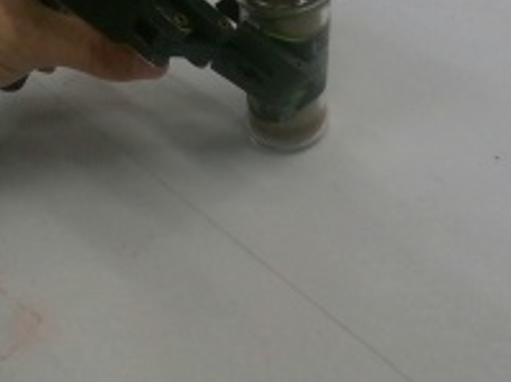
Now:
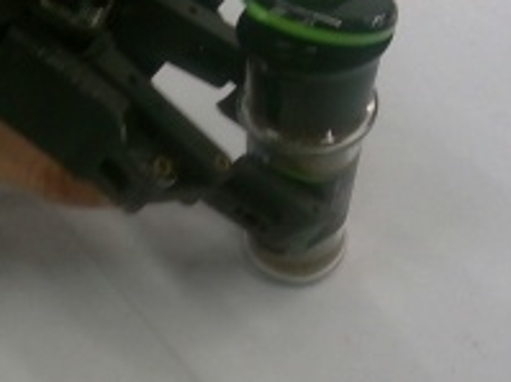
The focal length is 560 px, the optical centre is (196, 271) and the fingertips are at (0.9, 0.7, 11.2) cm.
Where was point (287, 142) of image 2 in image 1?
[272, 8]
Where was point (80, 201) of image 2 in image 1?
[118, 72]
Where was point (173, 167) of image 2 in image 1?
[188, 22]
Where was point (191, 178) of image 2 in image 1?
[202, 34]
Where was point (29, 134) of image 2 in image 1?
[80, 6]
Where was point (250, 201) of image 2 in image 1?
[247, 57]
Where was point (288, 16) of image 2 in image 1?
out of view
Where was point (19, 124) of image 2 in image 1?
out of view
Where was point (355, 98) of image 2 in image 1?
out of view
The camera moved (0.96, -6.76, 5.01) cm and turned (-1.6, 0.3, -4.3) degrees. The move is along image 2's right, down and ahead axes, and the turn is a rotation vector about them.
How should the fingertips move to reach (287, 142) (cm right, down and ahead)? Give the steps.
Same point in image 1: (272, 8)
Lens distortion: small
Corrected for the turn = (272, 8) rotated by (1.6, -0.3, 4.3) degrees = (290, -5)
Parallax in y = -5 − 142 = -147 px
Pixels from centre = -5 − 271 = -276 px
Depth = (focal length × move down − pixels from centre × move ahead) / parallax = (560 × (-6.76) − (-276) × 5.01) / (-147) = (-3785.6 − (-1382.76)) / (-147) = -2402.84 / (-147) = 16.3 cm
Right of the camera = (x − centre x) × depth / focal length = (287 − 196) × 16.3 / 560 = 2.6 cm
Down from the camera = (y − centre y) × depth / focal length = (142 − 271) × 16.3 / 560 = -3.8 cm
Offset = (right, down, depth) − fingertips = (2.6, -3.8, 16.3) − (0.9, 0.7, 11.2) = (1.7, -4.5, 5.1) cm
If I closed now, would that point be between the fingertips? no
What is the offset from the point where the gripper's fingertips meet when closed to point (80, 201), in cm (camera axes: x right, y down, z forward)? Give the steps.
Same point in image 1: (118, 72)
Lens distortion: small
Corrected for the turn = (118, 72) rotated by (1.6, -0.3, 4.3) degrees = (130, 49)
Parallax in y = 49 − 201 = -152 px
Pixels from centre = 49 − 271 = -222 px
Depth = (focal length × move down − pixels from centre × move ahead) / parallax = (560 × (-6.76) − (-222) × 5.01) / (-152) = (-3785.6 − (-1112.22)) / (-152) = -2673.38 / (-152) = 17.6 cm
Right of the camera = (x − centre x) × depth / focal length = (80 − 196) × 17.6 / 560 = -3.6 cm
Down from the camera = (y − centre y) × depth / focal length = (201 − 271) × 17.6 / 560 = -2.2 cm
Offset = (right, down, depth) − fingertips = (-3.6, -2.2, 17.6) − (0.9, 0.7, 11.2) = (-4.5, -2.9, 6.4) cm
If I closed now, would that point be between the fingertips? no
